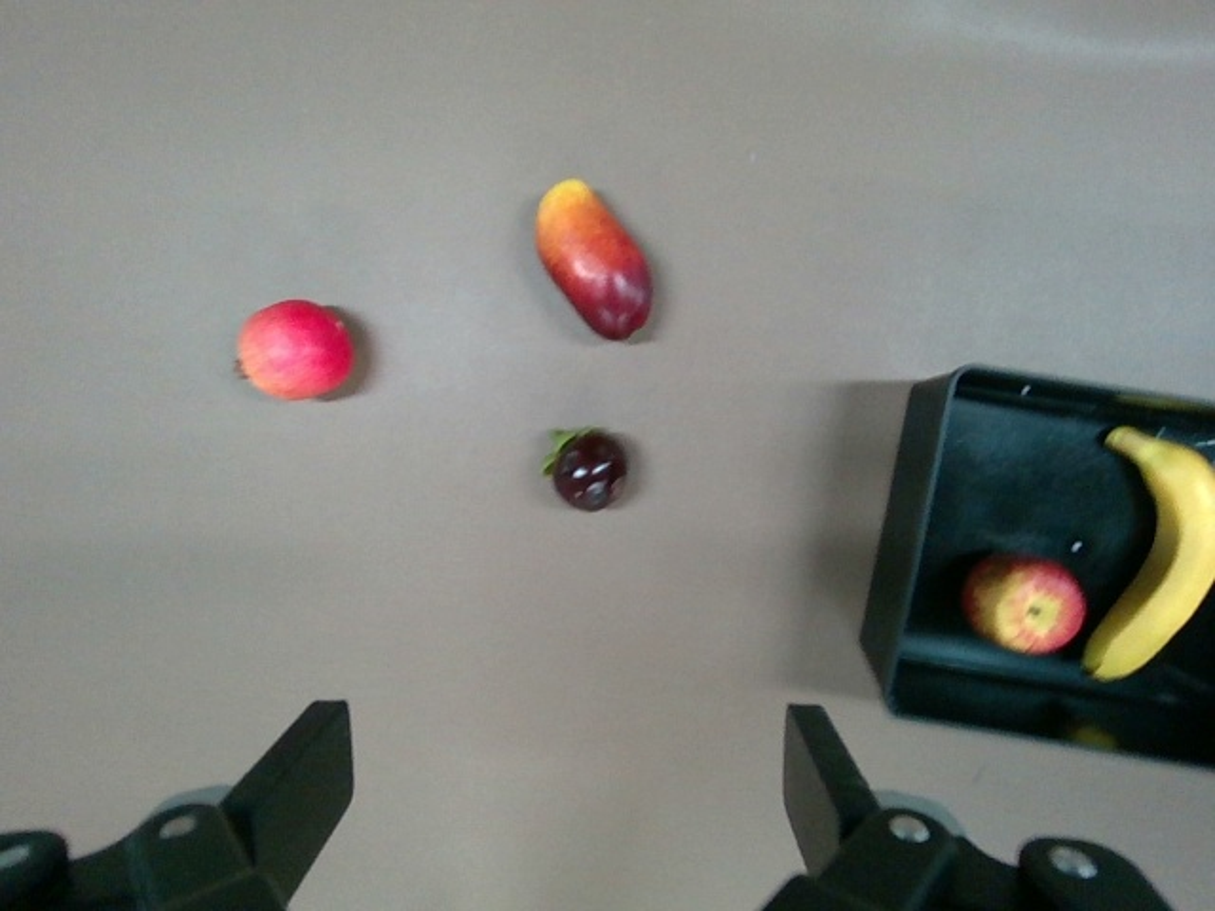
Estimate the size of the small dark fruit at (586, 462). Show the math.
Physical size ≈ 6.2 cm
Edge pixels: (578, 507), (594, 427)
Size in pixels = √((594 - 578)² + (507 - 427)²) = 82 px
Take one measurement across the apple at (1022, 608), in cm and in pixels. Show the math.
Physical size ≈ 6.8 cm
Edge pixels: (1014, 649), (1033, 556)
Size in pixels = √((1033 - 1014)² + (649 - 556)²) = 95 px
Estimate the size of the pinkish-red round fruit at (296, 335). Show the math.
Physical size ≈ 7.2 cm
Edge pixels: (296, 300), (296, 399)
Size in pixels = 399 - 300 = 99 px
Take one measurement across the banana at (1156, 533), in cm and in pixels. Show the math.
Physical size ≈ 16.6 cm
Edge pixels: (1143, 663), (1167, 440)
Size in pixels = √((1167 - 1143)² + (663 - 440)²) = 224 px
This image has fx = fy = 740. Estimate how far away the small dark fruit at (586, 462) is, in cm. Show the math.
Distance = focal length · physical size / size in pixels = 740 · 6.2 / 82 = 56.0 cm
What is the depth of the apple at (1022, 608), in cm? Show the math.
Distance = focal length · physical size / size in pixels = 740 · 6.8 / 95 = 53.0 cm
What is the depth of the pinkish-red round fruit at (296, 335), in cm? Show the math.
Distance = focal length · physical size / size in pixels = 740 · 7.2 / 99 = 53.8 cm
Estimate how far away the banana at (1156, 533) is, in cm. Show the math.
Distance = focal length · physical size / size in pixels = 740 · 16.6 / 224 = 54.8 cm
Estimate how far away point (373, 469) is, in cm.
60.3
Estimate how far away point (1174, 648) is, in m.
0.578
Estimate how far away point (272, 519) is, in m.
0.615
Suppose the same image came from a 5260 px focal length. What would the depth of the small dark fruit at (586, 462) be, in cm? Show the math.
Distance = focal length · physical size / size in pixels = 5260 · 6.2 / 82 = 397.7 cm
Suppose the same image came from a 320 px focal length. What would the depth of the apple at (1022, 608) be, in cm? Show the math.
Distance = focal length · physical size / size in pixels = 320 · 6.8 / 95 = 22.9 cm
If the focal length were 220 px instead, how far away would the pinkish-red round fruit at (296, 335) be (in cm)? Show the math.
Distance = focal length · physical size / size in pixels = 220 · 7.2 / 99 = 16.0 cm
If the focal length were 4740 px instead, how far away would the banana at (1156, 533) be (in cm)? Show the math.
Distance = focal length · physical size / size in pixels = 4740 · 16.6 / 224 = 351.3 cm
